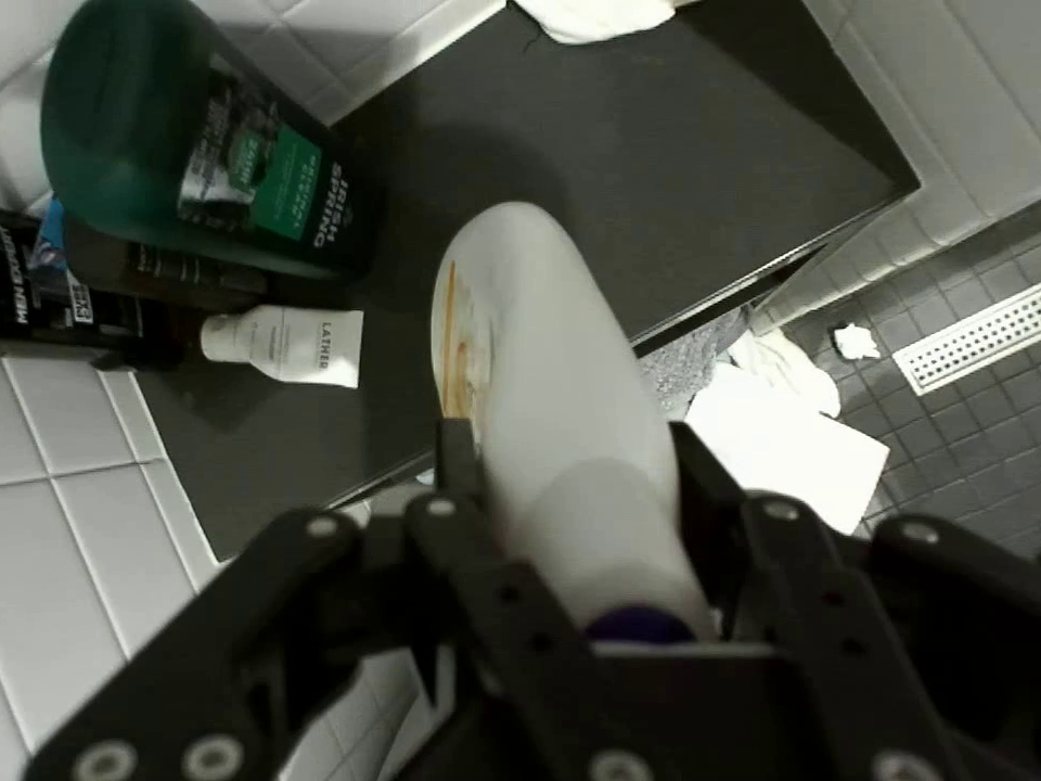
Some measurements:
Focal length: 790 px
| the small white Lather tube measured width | 4.6 cm. |
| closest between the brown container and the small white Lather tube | The brown container. |
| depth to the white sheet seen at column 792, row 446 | 125.9 cm. |
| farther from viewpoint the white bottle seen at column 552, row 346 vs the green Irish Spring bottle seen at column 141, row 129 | The green Irish Spring bottle. |
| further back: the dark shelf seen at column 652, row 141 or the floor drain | The floor drain. |
